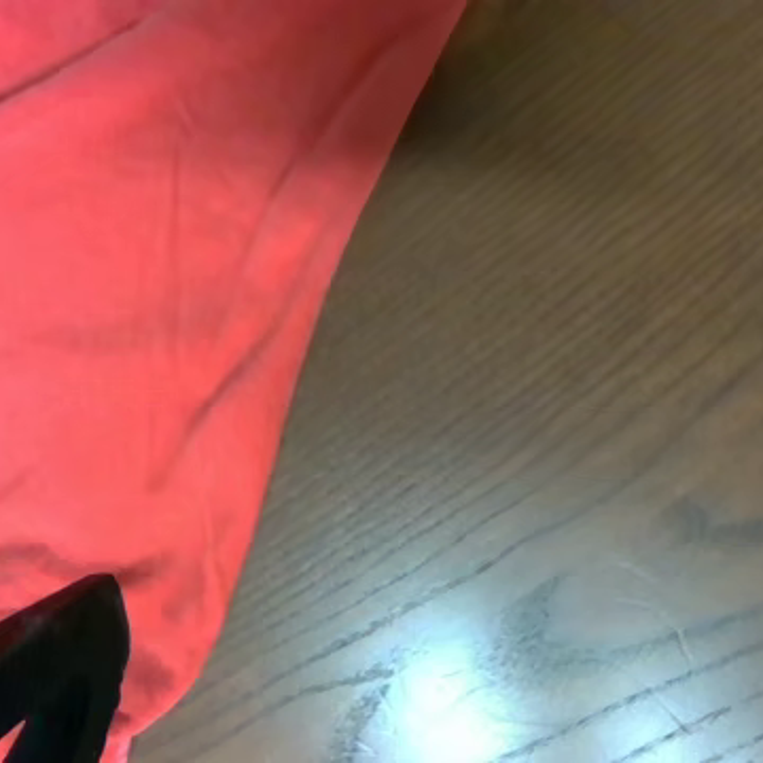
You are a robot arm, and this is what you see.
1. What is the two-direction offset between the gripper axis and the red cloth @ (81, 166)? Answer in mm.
left: 139 millimetres, up: 38 millimetres
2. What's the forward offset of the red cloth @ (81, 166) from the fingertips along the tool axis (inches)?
~7.3 inches
